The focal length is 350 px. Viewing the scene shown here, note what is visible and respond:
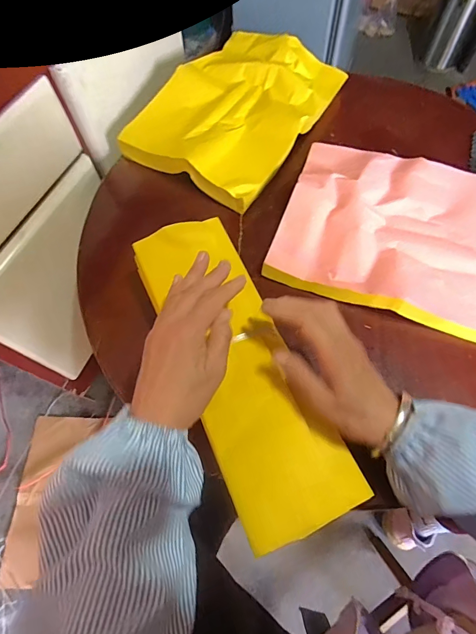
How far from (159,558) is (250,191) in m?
0.459

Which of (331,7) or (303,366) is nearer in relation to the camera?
(303,366)

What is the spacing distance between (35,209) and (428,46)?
171.4 cm

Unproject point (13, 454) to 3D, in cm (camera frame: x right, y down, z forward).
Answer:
(-56.4, 34.7, 89.3)

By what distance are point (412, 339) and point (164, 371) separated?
33.6 centimetres

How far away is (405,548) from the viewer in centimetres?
75.3

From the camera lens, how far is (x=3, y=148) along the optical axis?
47.1cm

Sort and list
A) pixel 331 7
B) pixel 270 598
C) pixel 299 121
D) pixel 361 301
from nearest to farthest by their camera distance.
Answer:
pixel 361 301 → pixel 299 121 → pixel 270 598 → pixel 331 7

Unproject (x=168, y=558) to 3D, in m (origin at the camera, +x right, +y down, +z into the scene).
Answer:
(-0.055, 0.192, 0.281)

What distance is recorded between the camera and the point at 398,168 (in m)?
0.549

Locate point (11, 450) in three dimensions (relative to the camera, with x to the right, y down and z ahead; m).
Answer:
(-0.573, 0.339, 0.897)

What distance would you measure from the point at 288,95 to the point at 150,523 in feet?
2.131

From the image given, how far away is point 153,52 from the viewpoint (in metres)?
0.688

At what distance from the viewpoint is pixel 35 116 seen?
49.4 centimetres

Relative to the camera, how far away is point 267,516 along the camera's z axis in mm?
320

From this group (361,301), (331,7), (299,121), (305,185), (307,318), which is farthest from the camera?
(331,7)

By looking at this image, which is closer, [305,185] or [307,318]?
[307,318]

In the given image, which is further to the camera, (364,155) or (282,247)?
(364,155)

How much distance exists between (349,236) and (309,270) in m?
0.079

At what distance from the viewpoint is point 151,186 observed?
2.054 feet

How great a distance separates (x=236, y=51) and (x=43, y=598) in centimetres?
83.4

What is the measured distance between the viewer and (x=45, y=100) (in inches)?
19.73

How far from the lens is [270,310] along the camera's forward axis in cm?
34.6
